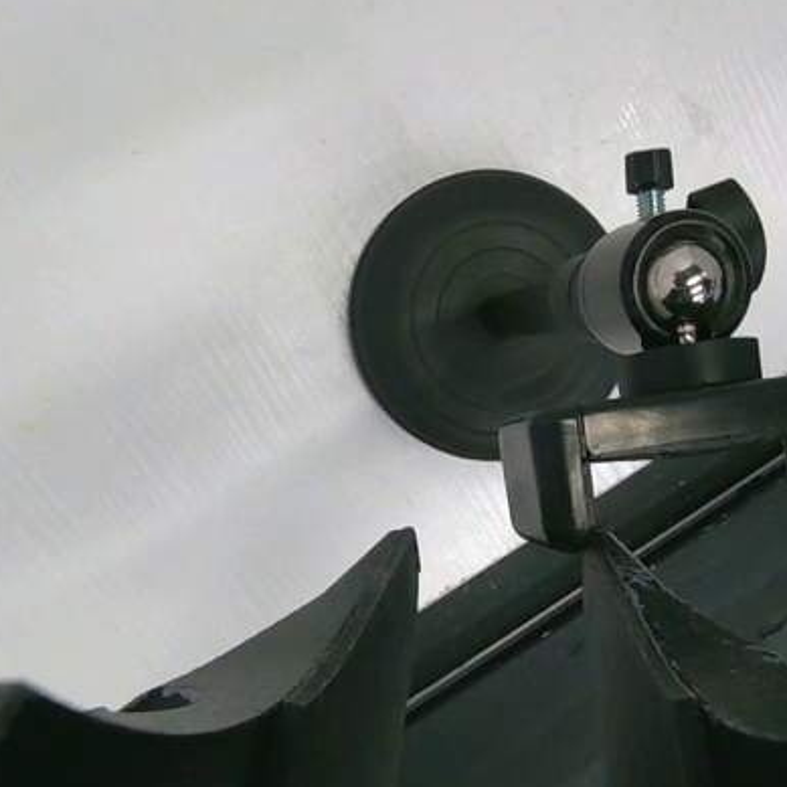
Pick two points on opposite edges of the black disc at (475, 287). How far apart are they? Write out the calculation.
Real size: about 10.9 cm
Edges: (464, 174), (494, 458)
Size in pixels = sqrt((494 - 464)^2 + (458 - 174)^2) = 286 px
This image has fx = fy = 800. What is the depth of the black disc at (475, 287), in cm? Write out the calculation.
Depth = focal length * real size / size in pixels = 800 * 10.9 / 286 = 30.5 cm
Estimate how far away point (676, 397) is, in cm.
13.5
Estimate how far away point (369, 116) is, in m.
0.296
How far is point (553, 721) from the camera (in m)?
0.340
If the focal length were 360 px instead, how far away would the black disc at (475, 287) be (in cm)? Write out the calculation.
Depth = focal length * real size / size in pixels = 360 * 10.9 / 286 = 13.7 cm
